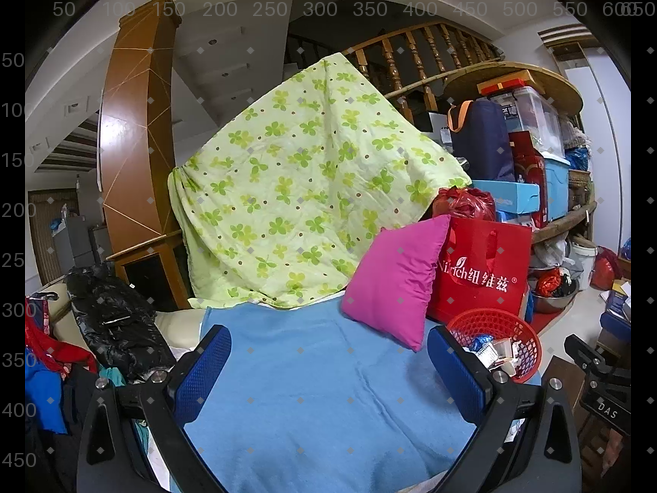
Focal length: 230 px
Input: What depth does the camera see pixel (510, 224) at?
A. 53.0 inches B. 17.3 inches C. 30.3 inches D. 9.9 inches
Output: B
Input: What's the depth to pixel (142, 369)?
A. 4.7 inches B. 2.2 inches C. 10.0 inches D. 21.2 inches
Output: D
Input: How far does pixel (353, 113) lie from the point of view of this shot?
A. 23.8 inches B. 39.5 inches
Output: B
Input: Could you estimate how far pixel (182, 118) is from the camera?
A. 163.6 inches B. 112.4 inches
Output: B
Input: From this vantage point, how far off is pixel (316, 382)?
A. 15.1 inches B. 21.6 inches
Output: B
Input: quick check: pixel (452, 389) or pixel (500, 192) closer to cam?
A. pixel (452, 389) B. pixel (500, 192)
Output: A
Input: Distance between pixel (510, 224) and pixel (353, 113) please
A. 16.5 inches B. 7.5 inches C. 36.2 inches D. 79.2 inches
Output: C
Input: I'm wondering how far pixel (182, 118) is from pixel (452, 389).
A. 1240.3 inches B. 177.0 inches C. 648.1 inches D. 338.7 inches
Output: B
